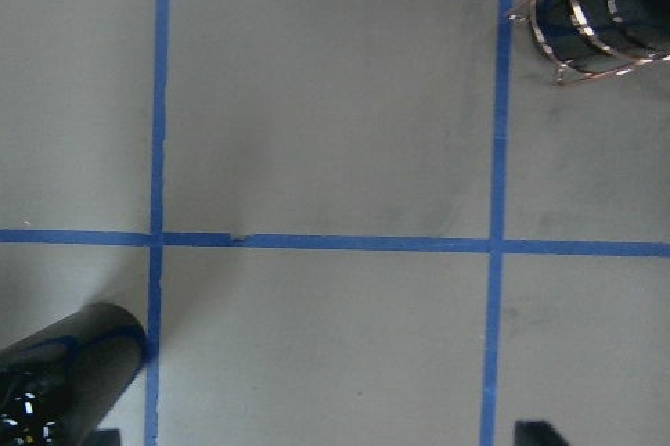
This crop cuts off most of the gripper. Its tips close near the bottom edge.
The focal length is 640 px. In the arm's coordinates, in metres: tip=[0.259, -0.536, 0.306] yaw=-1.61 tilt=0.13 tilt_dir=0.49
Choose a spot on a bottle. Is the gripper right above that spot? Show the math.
Bottle: at (21, 410)
Going straight down, the gripper lands at: (312, 290)
Gap right in the image ≈ -0.139 m
Gap up in the image ≈ -0.034 m
Image right, in the arm's axes = (cos(yaw), sin(yaw)) = (cos(-1.61), sin(-1.61)) = (-0.039, -0.999)
Image up, in the arm's axes = (-sin(yaw), cos(yaw)) = (0.999, -0.039)
Move = gap right × image right + gap up × image up = -0.139 × (-0.039, -0.999) + (-0.034) × (0.999, -0.039) = (-0.029, 0.140) m
Target = tip + move = (0.259, -0.536) + (-0.029, 0.140) = (0.230, -0.396) m
Length of the move = √((-0.029)² + 0.140²) = 0.143 m
Lined up (within 0.02 m)? 0.143 ≥ 0.02, so no
